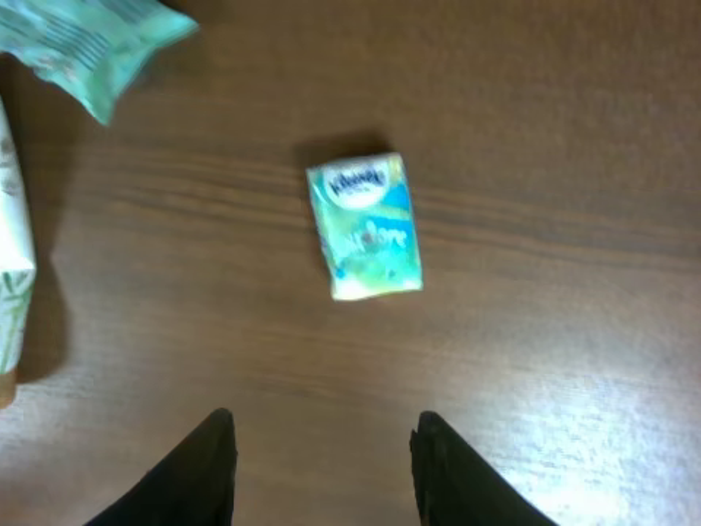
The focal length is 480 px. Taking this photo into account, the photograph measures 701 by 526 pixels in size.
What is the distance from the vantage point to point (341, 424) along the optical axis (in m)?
0.314

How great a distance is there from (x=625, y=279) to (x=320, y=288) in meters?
0.182

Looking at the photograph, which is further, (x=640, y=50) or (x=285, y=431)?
(x=285, y=431)

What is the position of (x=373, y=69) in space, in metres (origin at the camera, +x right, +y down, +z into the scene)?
(0.013, -0.112, 0.274)

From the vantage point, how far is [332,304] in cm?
30.0

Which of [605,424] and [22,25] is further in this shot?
[605,424]

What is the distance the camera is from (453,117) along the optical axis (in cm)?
27.7

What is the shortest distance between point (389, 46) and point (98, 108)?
0.164 m

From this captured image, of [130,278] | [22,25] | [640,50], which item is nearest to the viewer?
[22,25]

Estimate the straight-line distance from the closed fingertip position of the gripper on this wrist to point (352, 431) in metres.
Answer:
0.233

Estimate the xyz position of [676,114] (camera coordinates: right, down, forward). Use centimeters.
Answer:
(18.1, -8.2, 27.1)

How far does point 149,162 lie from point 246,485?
0.228 metres

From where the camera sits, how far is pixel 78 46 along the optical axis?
0.809 ft

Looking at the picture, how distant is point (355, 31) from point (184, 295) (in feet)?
0.632

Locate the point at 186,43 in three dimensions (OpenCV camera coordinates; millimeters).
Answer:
(-98, -131, 275)

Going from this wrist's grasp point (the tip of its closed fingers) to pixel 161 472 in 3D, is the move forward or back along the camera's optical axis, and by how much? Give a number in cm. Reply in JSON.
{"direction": "back", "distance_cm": 2.9}

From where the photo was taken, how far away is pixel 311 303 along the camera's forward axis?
0.985 feet

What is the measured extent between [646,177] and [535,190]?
6.1 centimetres

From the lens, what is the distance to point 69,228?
298 millimetres

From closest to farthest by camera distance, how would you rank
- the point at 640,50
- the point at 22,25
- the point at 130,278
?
the point at 22,25
the point at 640,50
the point at 130,278

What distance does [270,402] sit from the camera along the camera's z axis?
0.314 metres

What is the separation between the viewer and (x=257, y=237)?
0.294 metres

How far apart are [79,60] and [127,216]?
0.094 meters

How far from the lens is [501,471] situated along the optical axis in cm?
31.5

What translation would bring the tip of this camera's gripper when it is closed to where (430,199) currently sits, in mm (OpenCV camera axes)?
(53, -72, 191)

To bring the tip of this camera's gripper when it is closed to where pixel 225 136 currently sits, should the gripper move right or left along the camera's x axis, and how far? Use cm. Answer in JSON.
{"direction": "left", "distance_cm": 7.0}

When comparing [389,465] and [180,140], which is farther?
[389,465]
